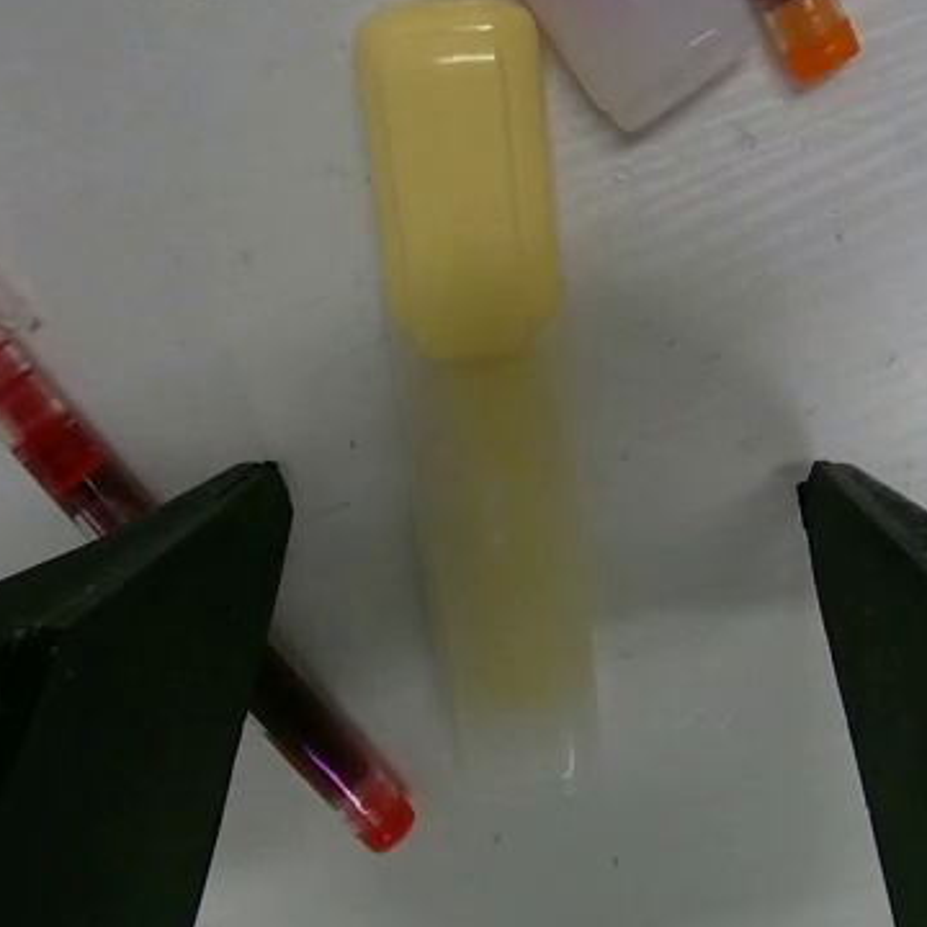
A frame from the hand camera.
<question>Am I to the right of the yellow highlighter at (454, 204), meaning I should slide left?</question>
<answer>Yes.</answer>
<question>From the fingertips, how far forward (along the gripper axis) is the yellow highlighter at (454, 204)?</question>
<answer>Looking down the gripper's axis, the fingertips are behind the yellow highlighter at (454, 204) by 1.6 centimeters.</answer>
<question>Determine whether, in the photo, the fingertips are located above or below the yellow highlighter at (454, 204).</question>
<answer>In the photo, the fingertips are below the yellow highlighter at (454, 204).</answer>
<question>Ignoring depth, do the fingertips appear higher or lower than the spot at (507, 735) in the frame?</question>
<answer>In the frame, the fingertips appear higher than the spot at (507, 735).</answer>
